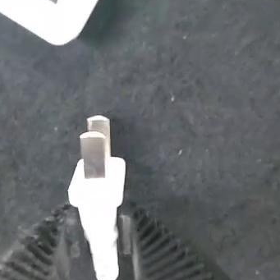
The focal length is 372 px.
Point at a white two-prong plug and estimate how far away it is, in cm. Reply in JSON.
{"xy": [97, 185], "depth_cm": 10.2}
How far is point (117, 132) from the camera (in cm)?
11.2
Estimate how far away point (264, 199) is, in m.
0.12
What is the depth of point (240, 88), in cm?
11.0
